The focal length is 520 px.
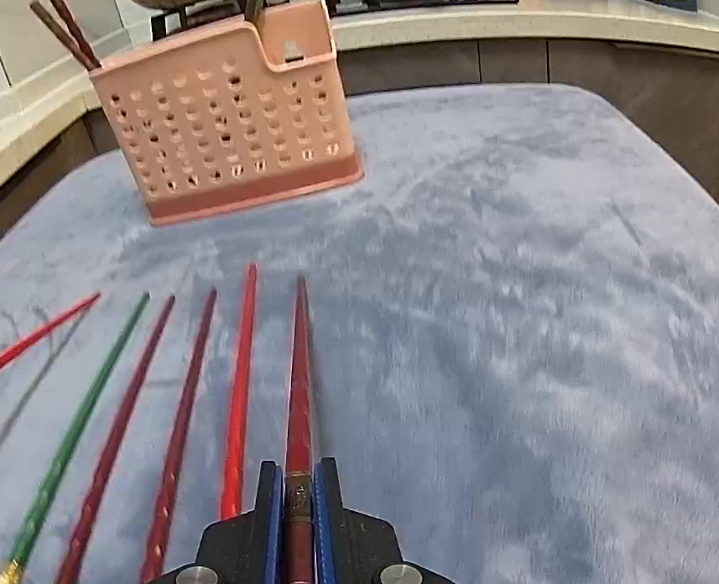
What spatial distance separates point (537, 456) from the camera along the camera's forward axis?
0.635 ft

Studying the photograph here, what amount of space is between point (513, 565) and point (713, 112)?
3.334 ft

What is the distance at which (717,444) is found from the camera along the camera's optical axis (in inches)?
7.08

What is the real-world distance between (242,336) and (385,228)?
123 millimetres

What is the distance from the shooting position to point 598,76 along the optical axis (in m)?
0.783

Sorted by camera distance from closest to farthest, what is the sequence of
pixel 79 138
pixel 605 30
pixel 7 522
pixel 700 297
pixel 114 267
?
pixel 7 522, pixel 700 297, pixel 114 267, pixel 605 30, pixel 79 138

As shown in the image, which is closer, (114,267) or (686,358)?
(686,358)

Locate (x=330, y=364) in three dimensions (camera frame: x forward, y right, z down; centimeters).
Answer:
(25.5, -1.4, 3.6)

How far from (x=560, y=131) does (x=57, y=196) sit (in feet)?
1.838

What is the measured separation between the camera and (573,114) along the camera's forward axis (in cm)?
48.1

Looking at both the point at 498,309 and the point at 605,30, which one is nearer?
the point at 498,309

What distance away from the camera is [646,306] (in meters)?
0.252

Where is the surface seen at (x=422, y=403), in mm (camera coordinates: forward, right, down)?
(227, 28, 49)

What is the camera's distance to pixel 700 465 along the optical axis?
17.5 centimetres

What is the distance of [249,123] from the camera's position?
0.370 metres

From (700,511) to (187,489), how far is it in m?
0.218

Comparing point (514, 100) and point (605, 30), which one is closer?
point (514, 100)

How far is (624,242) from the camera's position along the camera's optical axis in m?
0.299

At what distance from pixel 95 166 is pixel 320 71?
15.64 inches

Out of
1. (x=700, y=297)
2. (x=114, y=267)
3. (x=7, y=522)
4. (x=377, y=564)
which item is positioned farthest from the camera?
(x=114, y=267)

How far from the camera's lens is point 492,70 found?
79.2 centimetres

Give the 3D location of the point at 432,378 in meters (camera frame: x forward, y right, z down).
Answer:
(0.237, 0.034, 0.040)

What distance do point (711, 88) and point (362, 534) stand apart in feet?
3.480
